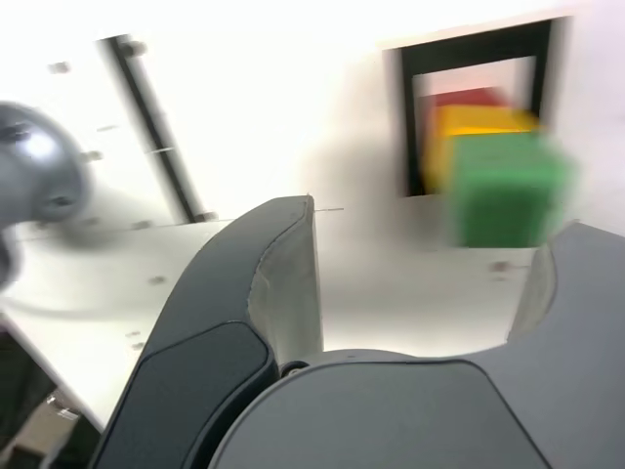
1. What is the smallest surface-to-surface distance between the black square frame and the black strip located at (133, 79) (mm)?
Approx. 172 mm
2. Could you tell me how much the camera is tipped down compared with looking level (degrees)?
Approx. 55 deg
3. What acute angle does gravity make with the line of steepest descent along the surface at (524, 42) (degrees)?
Approx. 90 deg
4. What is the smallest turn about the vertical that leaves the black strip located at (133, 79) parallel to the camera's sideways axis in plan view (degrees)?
Approx. 77 deg
